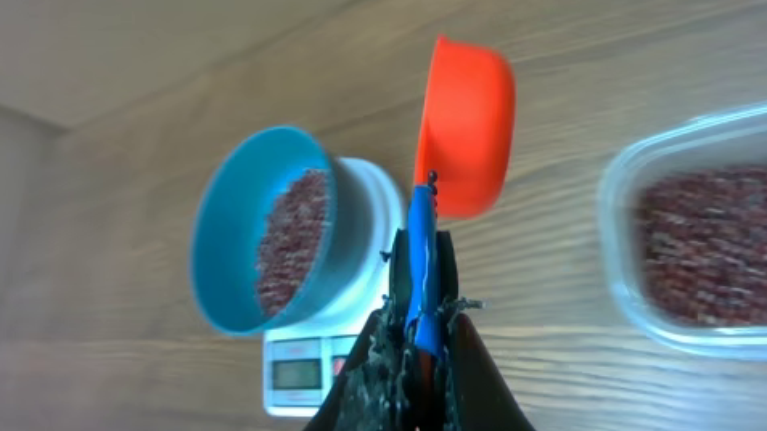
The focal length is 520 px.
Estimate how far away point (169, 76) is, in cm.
78.7
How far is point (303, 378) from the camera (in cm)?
44.7
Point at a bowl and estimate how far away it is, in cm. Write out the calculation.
Position in the image: (282, 151)
Endpoints: (200, 308), (342, 165)
Size in pixels = sqrt((342 - 200)^2 + (308 - 165)^2) = 202 px
Actual size: about 16.8 cm
Depth = focal length * actual size / size in pixels = 520 * 16.8 / 202 = 43.2 cm
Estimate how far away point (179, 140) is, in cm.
73.5
